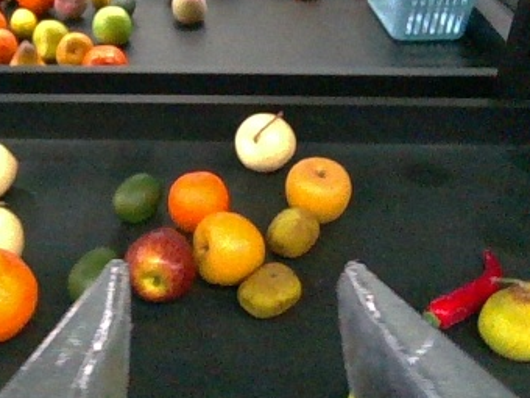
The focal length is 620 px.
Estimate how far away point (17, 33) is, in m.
1.32
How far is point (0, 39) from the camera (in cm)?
120.1
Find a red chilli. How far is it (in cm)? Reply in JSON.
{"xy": [454, 306], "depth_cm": 66.3}
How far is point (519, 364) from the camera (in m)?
0.63
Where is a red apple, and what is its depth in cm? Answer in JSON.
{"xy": [159, 256], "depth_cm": 67.8}
